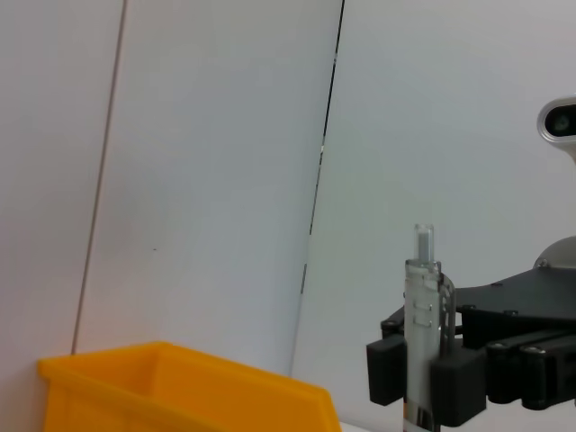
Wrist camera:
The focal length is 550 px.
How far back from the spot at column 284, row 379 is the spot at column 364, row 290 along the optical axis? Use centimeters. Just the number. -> 30
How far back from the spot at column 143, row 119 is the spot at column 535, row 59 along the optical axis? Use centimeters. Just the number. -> 20
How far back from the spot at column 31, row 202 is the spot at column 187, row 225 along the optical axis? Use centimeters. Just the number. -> 16
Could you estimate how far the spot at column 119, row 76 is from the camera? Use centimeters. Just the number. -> 46
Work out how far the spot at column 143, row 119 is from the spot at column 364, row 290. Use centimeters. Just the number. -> 41
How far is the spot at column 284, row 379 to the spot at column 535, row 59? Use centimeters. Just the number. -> 51
